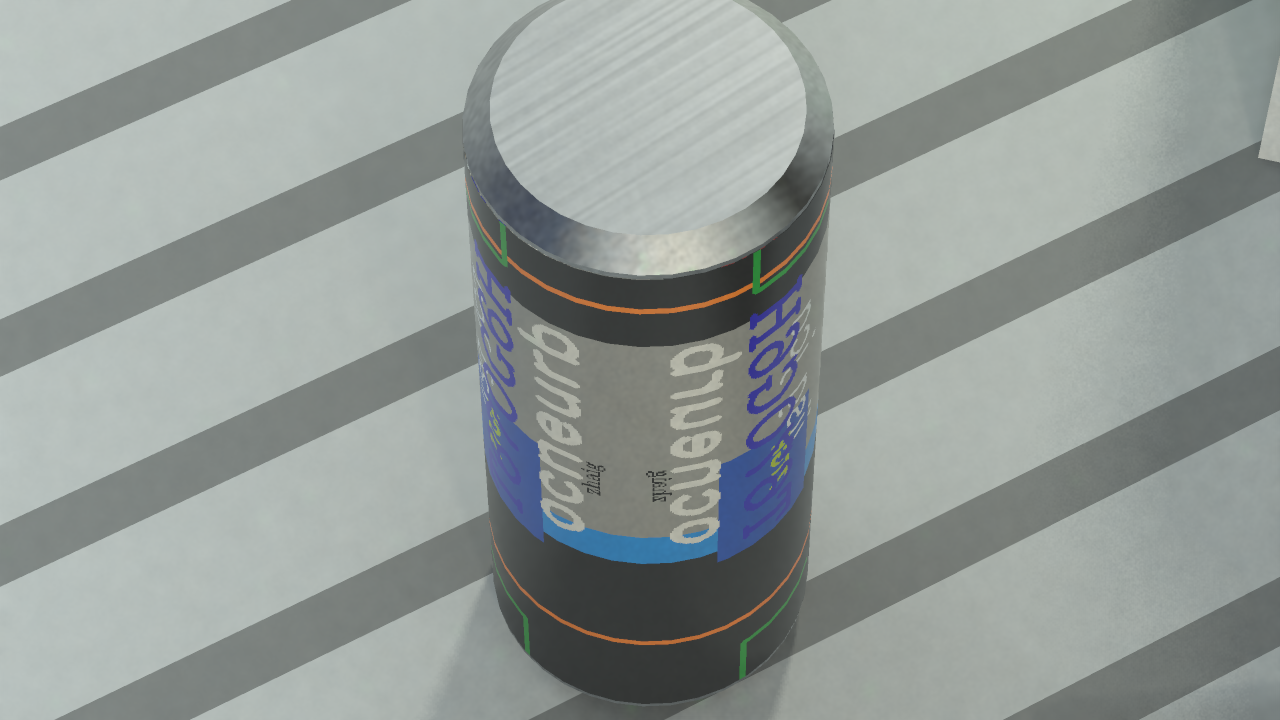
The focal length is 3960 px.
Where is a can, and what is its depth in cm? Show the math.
Pixel: (649, 335)
Edge pixels: (477, 353), (820, 353)
Apparent size = 820 − 477 = 343 px
True size ≈ 5.2 cm
Distance = focal length × true size / apparent size = 3960 × 5.2 / 343 = 60.0 cm
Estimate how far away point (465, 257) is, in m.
0.710
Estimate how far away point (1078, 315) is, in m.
0.703
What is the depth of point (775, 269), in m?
0.561
